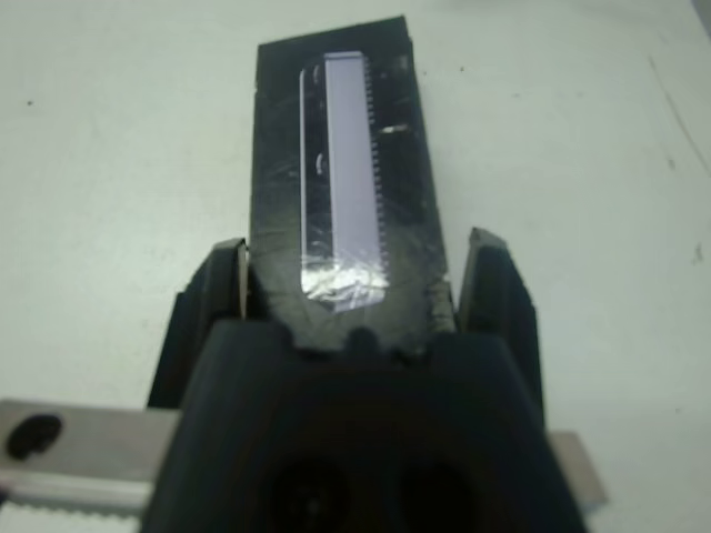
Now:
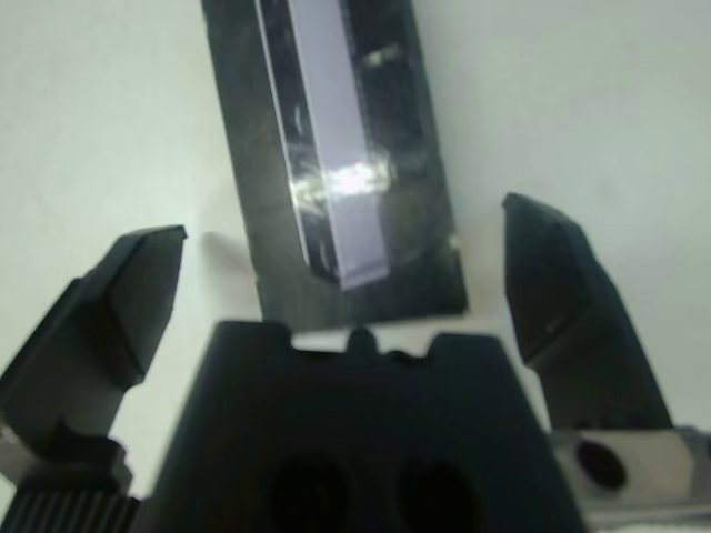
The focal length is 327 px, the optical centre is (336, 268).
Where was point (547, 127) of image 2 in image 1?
[483, 193]
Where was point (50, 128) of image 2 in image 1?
[158, 117]
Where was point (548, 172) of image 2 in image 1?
[482, 219]
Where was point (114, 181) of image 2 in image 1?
[192, 159]
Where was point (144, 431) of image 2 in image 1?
[138, 346]
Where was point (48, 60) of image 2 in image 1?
[173, 79]
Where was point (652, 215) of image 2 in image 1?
[547, 258]
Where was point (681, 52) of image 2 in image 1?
[568, 170]
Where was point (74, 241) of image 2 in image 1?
[144, 189]
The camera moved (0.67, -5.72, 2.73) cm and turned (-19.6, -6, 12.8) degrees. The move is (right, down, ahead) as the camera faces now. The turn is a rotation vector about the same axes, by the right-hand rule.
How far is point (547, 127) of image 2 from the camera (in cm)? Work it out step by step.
Same point in image 1: (483, 193)
Lens distortion: small
Corrected for the turn = (483, 193) rotated by (19.6, 6, -12.8) degrees = (518, 5)
Shift in y = 5 - 127 = -122 px
Pixels from centre = 5 - 268 = -263 px
Depth = (focal length * move down - pixels from centre * move ahead) / shift = (327 * (-5.72) - (-263) * 2.73) / (-122) = (-1870.44 - (-717.99)) / (-122) = -1152.45 / (-122) = 9.4 cm
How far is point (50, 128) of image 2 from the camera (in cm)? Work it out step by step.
Same point in image 1: (158, 117)
Lens distortion: small
Corrected for the turn = (158, 117) rotated by (19.6, 6, -12.8) degrees = (120, 19)
Shift in y = 19 - 128 = -109 px
Pixels from centre = 19 - 268 = -249 px
Depth = (focal length * move down - pixels from centre * move ahead) / shift = (327 * (-5.72) - (-249) * 2.73) / (-109) = (-1870.44 - (-679.77)) / (-109) = -1190.67 / (-109) = 10.9 cm
